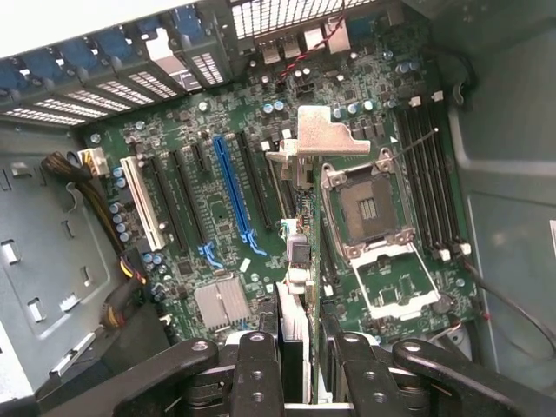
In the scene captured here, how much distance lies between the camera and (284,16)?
242mm

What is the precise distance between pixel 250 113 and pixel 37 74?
6.36 inches

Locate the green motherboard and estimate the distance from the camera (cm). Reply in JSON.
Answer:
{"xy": [392, 277], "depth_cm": 33.7}

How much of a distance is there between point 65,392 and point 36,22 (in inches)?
7.66

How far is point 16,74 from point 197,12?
0.105 metres

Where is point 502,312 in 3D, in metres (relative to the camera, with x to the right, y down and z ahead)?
(0.210, 0.092, 0.314)

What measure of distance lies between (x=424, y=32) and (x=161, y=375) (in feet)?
1.103

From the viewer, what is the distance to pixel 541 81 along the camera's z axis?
0.209 m

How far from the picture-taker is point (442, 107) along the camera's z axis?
312 mm

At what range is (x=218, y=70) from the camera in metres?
0.255

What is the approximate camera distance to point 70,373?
0.205 m

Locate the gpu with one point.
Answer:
(296, 261)

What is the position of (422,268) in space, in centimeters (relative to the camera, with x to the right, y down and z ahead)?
(14.4, 5.5, 33.6)

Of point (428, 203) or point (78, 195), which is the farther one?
point (428, 203)

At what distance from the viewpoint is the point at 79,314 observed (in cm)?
24.3

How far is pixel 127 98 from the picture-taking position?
10.11 inches

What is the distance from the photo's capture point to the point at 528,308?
278 millimetres

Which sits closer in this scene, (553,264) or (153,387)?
(153,387)

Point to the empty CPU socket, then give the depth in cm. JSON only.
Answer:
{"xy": [370, 209], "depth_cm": 32.2}

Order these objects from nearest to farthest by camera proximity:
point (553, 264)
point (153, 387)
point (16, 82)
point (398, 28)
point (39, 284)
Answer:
point (153, 387), point (16, 82), point (39, 284), point (553, 264), point (398, 28)
